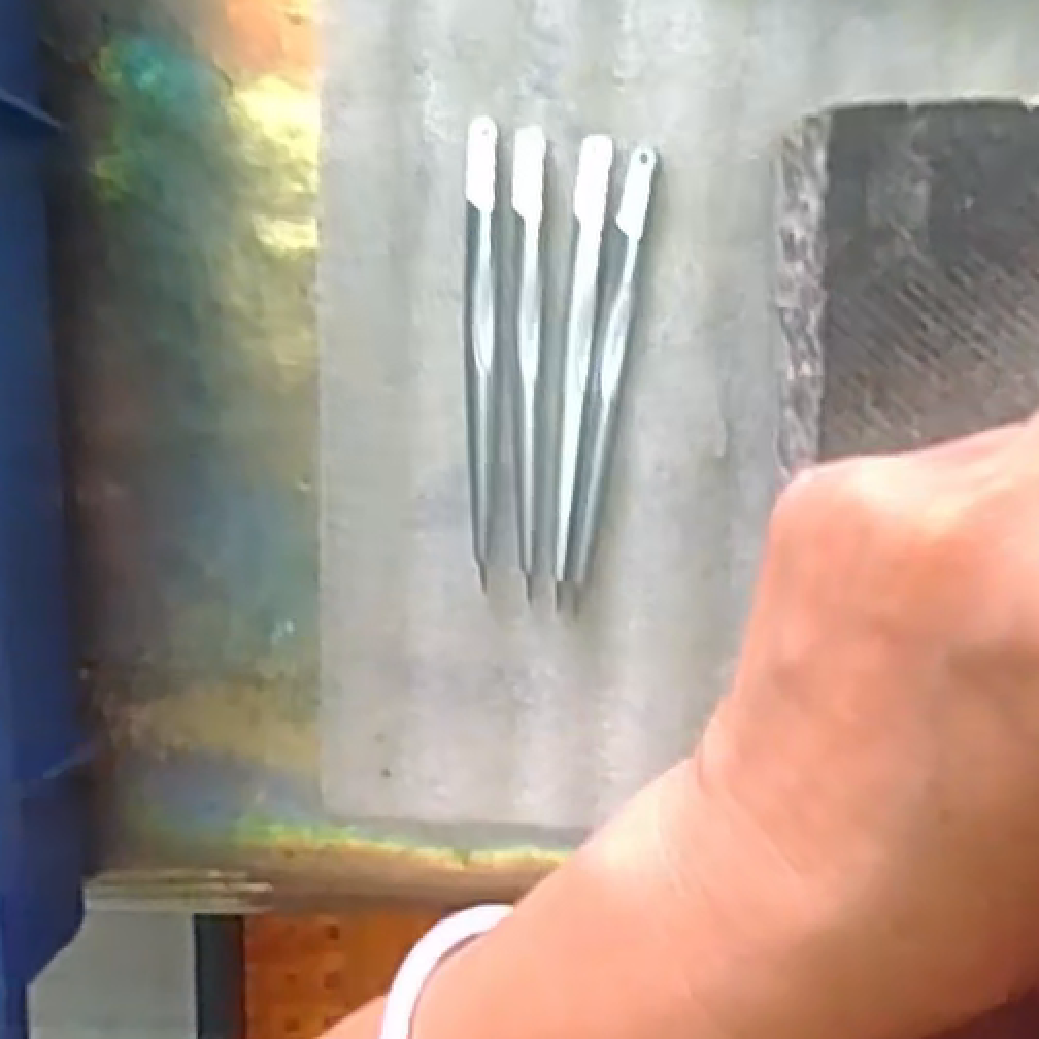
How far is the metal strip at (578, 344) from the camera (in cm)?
31.3
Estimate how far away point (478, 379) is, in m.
0.31
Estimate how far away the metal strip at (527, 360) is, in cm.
31.4
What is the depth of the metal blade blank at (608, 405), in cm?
31.4
